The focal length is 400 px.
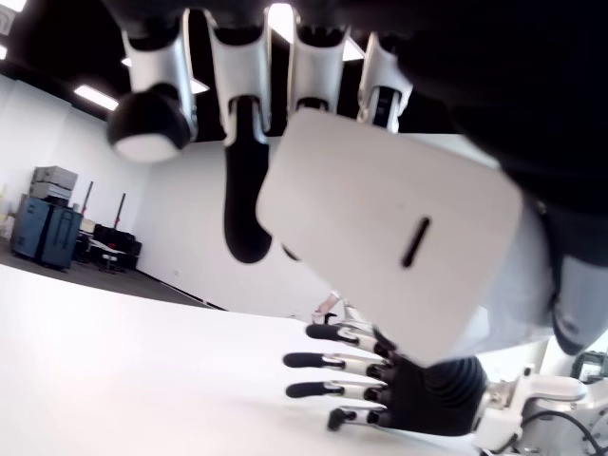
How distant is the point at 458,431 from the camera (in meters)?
0.22

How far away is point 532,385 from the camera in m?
0.19

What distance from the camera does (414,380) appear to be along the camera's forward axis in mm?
236

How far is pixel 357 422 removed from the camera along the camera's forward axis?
263 millimetres

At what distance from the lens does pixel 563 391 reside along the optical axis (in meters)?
0.18

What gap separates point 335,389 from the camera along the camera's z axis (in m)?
0.27

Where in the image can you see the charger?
(399, 247)

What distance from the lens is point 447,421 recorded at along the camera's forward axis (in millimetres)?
219

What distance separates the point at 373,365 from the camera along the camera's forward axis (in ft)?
0.86
